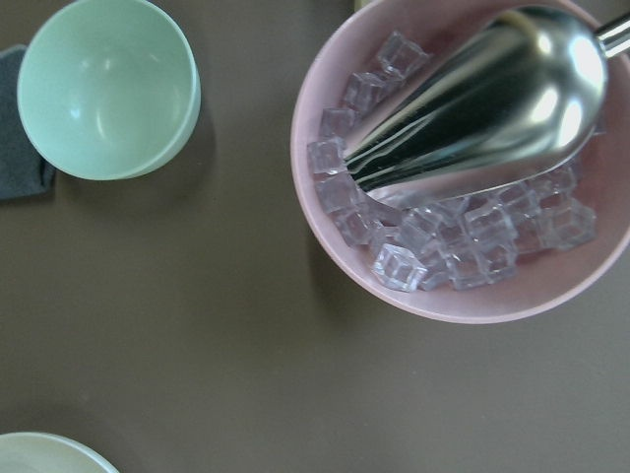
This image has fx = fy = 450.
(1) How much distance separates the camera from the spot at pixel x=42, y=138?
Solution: It's 34.1 centimetres away.
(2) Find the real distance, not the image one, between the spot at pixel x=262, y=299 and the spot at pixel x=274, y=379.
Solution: I get 6.3 centimetres.
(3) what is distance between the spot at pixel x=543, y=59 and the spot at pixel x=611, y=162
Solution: Best guess: 8.3 centimetres.
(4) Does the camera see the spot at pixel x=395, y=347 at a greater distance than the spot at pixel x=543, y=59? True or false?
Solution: True
